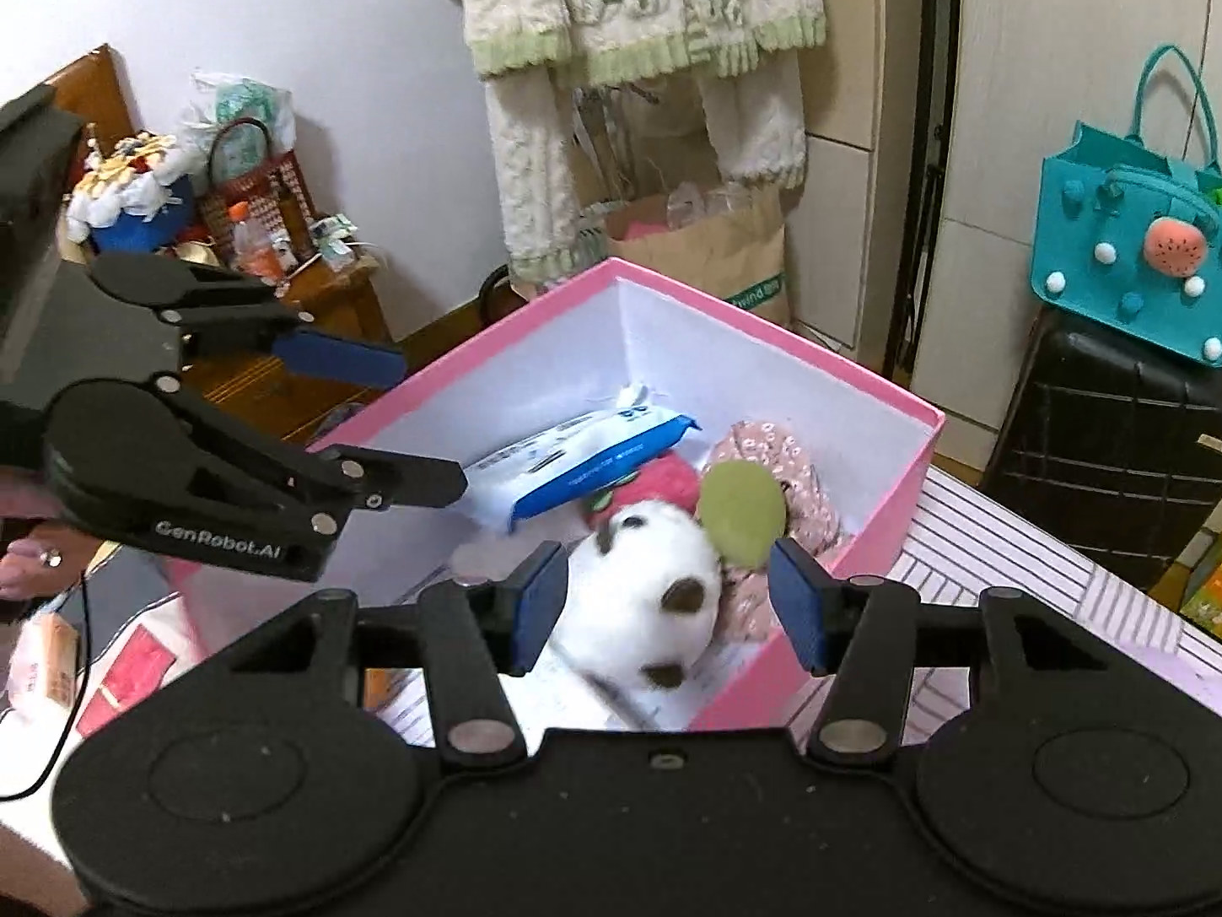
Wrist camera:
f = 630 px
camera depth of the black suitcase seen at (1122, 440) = 0.63 meters
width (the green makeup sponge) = 0.04 meters
